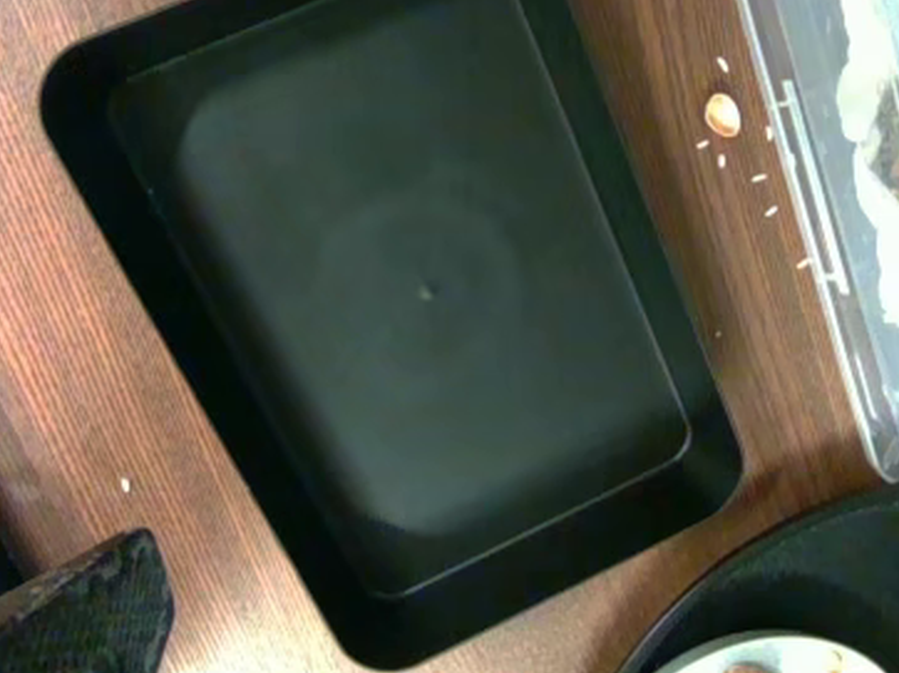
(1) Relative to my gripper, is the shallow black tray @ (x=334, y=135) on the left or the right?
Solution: left
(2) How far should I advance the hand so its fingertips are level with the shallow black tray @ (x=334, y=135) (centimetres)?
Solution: 25.2
